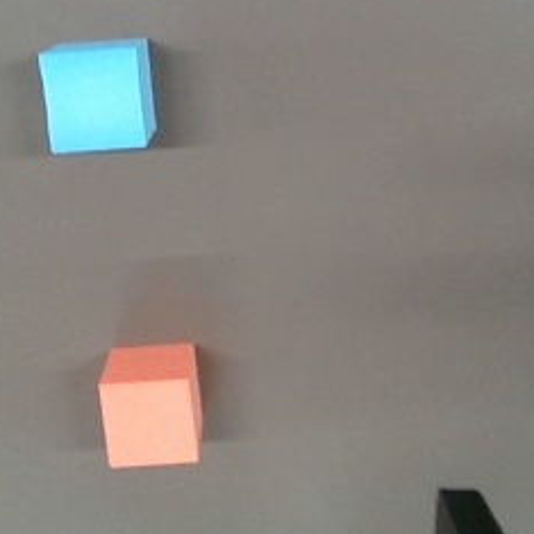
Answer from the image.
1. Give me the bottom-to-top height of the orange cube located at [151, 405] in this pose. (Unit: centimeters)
About 5.5 cm.
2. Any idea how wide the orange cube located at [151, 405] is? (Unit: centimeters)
About 6.7 cm.
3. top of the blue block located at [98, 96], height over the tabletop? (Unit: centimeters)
About 6.1 cm.
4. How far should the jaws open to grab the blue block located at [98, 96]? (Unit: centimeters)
About 6.3 cm.
